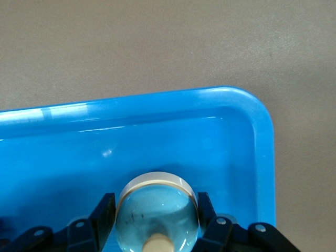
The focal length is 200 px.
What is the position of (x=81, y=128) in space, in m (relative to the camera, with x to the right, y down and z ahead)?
(-0.073, 0.002, 0.168)

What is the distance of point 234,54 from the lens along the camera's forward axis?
16.4 centimetres

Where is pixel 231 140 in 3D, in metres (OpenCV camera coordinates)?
(0.052, 0.011, 0.169)

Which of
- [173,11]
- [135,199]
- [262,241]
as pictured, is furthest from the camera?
[173,11]

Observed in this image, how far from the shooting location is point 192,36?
0.533ft

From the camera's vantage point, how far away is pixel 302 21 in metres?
0.159

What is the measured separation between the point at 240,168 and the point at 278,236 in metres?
0.071

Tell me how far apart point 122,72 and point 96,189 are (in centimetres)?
10.6

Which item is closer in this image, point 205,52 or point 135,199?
point 135,199

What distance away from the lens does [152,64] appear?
167mm

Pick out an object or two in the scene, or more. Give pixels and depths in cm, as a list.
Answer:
- bell (156, 215): 12.6 cm
- tray (157, 136): 17.2 cm

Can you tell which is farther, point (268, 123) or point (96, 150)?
point (96, 150)

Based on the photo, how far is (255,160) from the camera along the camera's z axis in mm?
148

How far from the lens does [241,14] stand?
0.521ft

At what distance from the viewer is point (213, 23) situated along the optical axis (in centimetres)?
16.0

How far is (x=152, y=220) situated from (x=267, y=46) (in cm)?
15.7

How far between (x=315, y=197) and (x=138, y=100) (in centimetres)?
18.1

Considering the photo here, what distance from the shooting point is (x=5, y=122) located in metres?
0.141
